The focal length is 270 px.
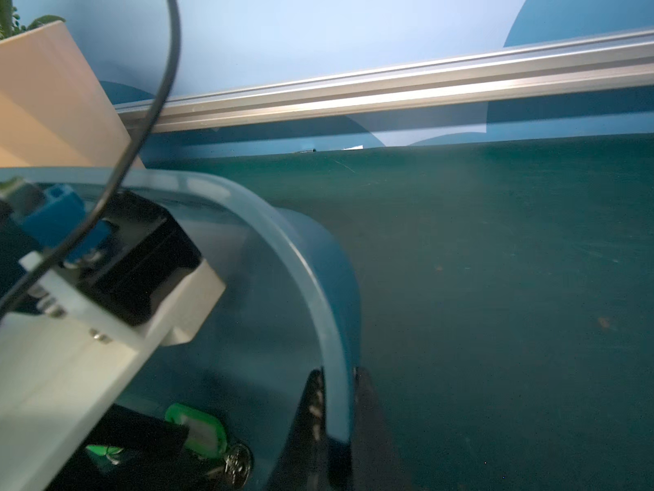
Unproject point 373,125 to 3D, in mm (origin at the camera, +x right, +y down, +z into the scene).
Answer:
(59, -143, 347)

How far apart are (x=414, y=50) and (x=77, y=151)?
0.340m

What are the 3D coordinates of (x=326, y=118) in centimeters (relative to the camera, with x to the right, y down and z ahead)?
(-0.1, -15.4, 35.2)

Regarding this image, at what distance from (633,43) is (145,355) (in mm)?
382

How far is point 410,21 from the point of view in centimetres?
27.9

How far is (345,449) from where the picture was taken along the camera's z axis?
0.226ft

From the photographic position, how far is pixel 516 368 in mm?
165

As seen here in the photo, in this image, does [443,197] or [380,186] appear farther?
[380,186]

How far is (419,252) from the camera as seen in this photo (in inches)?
9.17

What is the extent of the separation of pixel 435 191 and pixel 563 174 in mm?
116

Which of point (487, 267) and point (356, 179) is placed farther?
point (356, 179)

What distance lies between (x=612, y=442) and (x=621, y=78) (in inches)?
10.37

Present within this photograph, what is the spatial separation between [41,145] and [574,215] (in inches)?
17.10

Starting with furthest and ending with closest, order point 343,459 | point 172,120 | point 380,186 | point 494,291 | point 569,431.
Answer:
1. point 172,120
2. point 380,186
3. point 494,291
4. point 569,431
5. point 343,459

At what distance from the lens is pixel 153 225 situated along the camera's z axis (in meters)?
0.080

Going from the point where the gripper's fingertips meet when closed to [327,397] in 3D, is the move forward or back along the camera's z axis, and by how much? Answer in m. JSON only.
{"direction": "back", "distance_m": 0.025}

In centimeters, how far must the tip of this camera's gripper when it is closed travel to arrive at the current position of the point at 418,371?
9.8

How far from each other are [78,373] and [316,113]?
0.989 ft

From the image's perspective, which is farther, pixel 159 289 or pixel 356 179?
pixel 356 179

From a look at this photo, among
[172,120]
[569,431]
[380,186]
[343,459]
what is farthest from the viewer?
[172,120]

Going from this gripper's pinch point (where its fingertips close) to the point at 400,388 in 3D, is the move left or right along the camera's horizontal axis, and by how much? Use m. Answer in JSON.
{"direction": "right", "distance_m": 0.041}

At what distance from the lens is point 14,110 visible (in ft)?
0.645

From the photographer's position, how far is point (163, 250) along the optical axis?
84 millimetres

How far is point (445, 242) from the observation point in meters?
0.235

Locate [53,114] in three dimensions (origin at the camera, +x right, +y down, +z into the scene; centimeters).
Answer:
(-22.2, -9.9, 21.8)

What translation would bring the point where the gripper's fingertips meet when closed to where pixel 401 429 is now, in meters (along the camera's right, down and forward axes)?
(0.037, 0.048, 0.061)

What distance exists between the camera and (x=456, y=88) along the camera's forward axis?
26.8 cm
